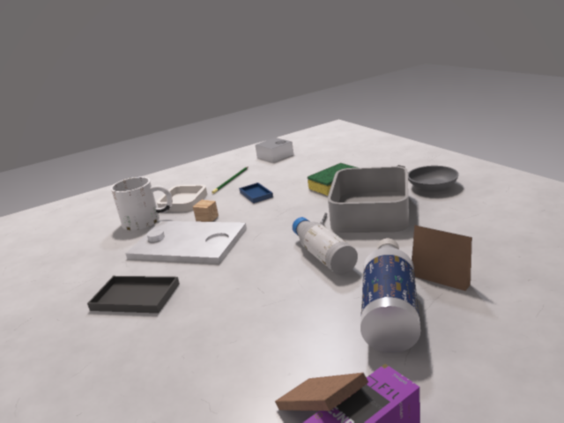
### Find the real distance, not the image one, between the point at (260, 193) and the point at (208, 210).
14 centimetres

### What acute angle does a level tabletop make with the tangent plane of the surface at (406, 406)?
90 deg

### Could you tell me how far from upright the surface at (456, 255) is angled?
13 deg

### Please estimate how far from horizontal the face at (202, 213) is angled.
90 deg

